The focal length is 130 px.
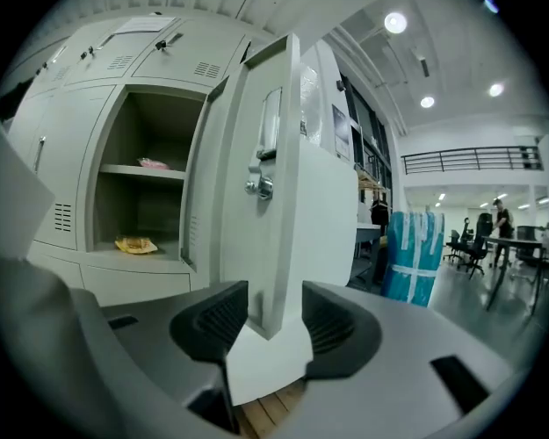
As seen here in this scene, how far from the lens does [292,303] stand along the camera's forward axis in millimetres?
335

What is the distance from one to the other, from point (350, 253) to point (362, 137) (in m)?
2.885

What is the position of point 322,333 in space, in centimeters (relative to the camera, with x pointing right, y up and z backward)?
(3.1, -7.3, -6.7)

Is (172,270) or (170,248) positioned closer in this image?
(172,270)

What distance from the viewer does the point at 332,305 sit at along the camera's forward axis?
6.3 cm

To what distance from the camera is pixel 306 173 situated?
0.323 meters

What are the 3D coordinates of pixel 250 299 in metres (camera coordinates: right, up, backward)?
(-0.026, -0.089, -0.133)

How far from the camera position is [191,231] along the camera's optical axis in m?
0.248

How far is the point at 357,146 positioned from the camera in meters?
2.151

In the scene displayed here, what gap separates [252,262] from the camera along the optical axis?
0.137m

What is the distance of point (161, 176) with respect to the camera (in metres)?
0.256

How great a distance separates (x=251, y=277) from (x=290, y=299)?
0.856ft

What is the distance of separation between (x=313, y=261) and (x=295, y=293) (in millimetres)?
103

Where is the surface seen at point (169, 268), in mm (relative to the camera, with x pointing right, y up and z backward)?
(-228, -109, -236)

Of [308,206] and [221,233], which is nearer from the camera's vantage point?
[221,233]

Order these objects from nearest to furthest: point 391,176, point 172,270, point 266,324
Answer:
point 266,324, point 172,270, point 391,176

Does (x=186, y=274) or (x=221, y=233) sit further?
(x=186, y=274)

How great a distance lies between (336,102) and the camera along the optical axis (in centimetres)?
125.2

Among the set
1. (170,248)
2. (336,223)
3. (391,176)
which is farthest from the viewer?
(391,176)

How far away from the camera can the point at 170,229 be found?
52.6 centimetres

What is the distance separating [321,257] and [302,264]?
0.080 meters

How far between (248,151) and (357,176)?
0.517 meters

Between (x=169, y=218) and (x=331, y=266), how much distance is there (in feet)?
2.323
